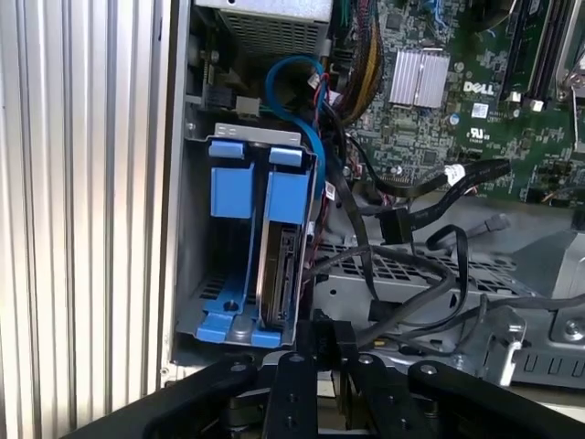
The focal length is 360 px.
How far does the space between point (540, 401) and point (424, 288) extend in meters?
0.122

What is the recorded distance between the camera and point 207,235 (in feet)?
0.874

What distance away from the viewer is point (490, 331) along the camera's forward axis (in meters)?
0.230

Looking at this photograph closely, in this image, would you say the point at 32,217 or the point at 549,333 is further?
the point at 32,217

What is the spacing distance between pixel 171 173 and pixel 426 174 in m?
0.228

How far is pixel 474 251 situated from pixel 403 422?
12.09 inches

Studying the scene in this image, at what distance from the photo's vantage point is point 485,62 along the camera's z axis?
30.0 cm

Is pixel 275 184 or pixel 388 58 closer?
pixel 275 184

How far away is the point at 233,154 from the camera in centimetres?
18.2

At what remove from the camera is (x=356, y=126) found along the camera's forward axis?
313 mm

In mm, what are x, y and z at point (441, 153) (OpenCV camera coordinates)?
(132, -62, 318)

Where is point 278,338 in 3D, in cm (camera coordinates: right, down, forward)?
(-0.8, 6.5, 20.4)

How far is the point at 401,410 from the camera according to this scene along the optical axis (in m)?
0.083

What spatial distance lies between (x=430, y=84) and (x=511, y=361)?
0.215m

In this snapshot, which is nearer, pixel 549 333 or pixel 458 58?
pixel 549 333

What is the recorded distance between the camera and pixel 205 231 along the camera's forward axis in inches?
10.08

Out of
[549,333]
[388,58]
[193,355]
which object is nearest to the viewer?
[193,355]

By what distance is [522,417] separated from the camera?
0.268 feet

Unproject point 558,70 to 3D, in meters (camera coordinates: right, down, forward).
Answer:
(0.223, -0.129, 0.301)

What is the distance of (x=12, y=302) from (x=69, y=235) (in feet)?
0.328

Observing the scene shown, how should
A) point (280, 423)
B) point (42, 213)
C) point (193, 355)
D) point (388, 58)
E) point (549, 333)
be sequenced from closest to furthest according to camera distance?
point (280, 423), point (193, 355), point (549, 333), point (388, 58), point (42, 213)

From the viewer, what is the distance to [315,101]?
220 mm

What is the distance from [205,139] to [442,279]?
19.9 centimetres
